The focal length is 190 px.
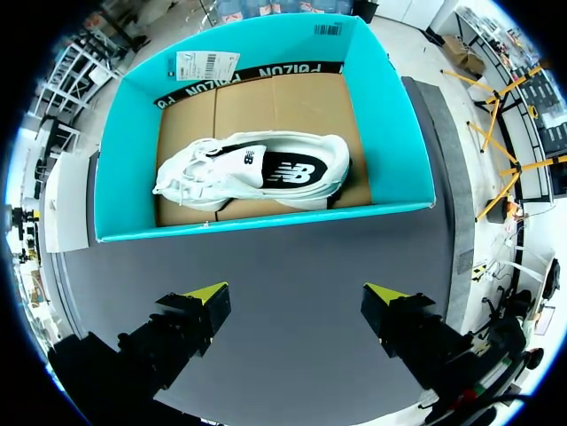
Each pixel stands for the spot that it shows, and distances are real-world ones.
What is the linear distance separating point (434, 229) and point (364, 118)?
240 millimetres

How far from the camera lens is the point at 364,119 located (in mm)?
247

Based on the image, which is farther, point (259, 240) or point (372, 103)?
point (259, 240)

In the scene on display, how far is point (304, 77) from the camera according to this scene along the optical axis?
0.928 ft

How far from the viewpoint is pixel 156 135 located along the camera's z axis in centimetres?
27.8

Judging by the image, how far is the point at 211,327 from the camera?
0.252ft

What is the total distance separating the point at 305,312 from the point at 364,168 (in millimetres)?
261

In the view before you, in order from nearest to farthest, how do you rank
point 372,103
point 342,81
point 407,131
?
point 407,131
point 372,103
point 342,81

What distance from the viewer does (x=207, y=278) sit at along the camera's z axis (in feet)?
0.957

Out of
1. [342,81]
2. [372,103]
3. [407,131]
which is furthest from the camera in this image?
[342,81]

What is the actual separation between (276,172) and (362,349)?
1.180 feet

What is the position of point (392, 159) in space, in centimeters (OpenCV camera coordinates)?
(11.5, -7.1, 19.7)

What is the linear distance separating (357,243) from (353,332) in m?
0.170

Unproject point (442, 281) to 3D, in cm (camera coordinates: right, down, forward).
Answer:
(30.4, 13.2, 28.4)

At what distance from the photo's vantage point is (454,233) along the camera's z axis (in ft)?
0.931

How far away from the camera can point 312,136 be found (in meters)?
0.195

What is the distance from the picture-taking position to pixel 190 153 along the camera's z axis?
0.202 m

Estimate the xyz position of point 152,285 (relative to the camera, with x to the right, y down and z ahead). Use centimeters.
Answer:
(-31.1, 14.4, 29.4)

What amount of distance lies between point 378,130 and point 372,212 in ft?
0.479

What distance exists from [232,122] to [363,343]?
0.481 meters

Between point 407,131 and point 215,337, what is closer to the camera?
point 407,131

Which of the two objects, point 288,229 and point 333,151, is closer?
point 333,151

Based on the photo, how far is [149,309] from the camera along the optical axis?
0.294 meters
